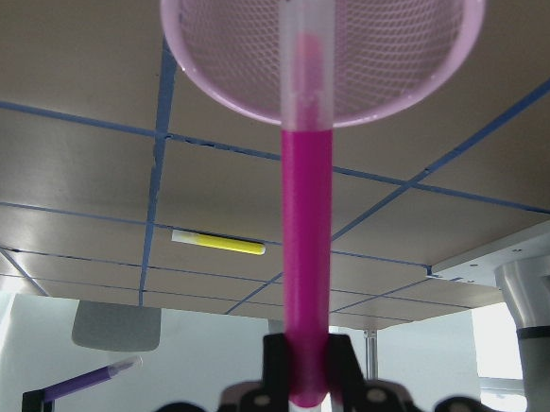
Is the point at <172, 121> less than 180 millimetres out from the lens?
no

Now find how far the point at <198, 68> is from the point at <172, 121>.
206 millimetres

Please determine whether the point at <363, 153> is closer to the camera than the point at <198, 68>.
no

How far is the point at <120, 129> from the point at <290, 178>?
278 millimetres

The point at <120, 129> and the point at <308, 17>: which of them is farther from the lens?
the point at <120, 129>

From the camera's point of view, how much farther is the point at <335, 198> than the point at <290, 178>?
345 millimetres

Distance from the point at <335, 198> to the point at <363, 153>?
101 millimetres

